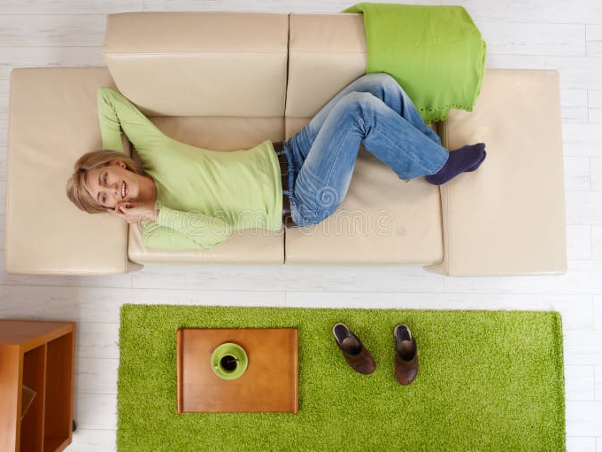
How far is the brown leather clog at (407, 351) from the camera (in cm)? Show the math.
Edge pixels: (404, 324), (406, 385)
Actual span ≈ 29.2 cm
Span in the image = √((406 − 404)² + (385 − 324)²) = 61 px
Focal length ≈ 420 px
Distance from the camera = focal length × actual span ÷ span in the image = 420 × 29.2 ÷ 61 = 201.0 cm
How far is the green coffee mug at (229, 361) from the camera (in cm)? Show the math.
Edge pixels: (210, 361), (248, 361)
Actual span ≈ 17.3 cm
Span in the image = 248 − 210 = 38 px
Distance from the camera = focal length × actual span ÷ span in the image = 420 × 17.3 ÷ 38 = 191.2 cm
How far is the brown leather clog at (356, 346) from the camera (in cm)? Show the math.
Edge pixels: (333, 325), (371, 374)
Actual span ≈ 29.4 cm
Span in the image = √((371 − 333)² + (374 − 325)²) = 62 px
Distance from the camera = focal length × actual span ÷ span in the image = 420 × 29.4 ÷ 62 = 199.2 cm
